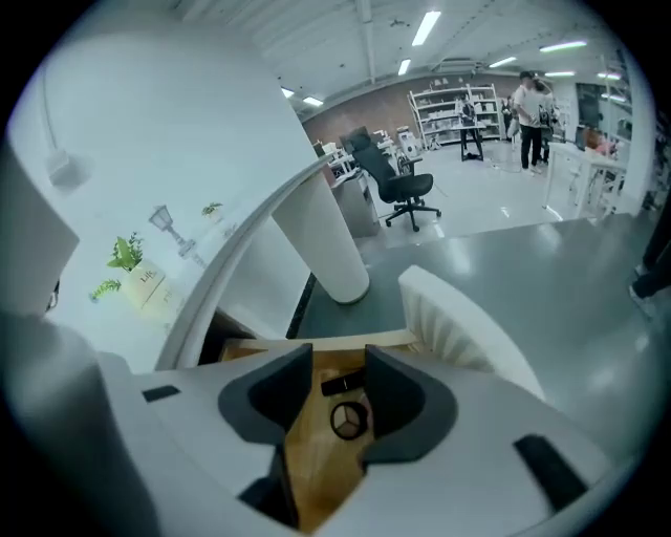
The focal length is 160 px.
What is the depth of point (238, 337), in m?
0.209
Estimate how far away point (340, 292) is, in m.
0.886
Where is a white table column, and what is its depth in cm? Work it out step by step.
Position in the image: (329, 245)
Endpoints: (303, 260), (347, 228)
Size in the image = √((347 − 303)² + (260 − 228)²) = 54 px
Actual size ≈ 25.4 cm
Depth = focal length × actual size ÷ size in the image = 160 × 25.4 ÷ 54 = 75.3 cm
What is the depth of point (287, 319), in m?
0.871
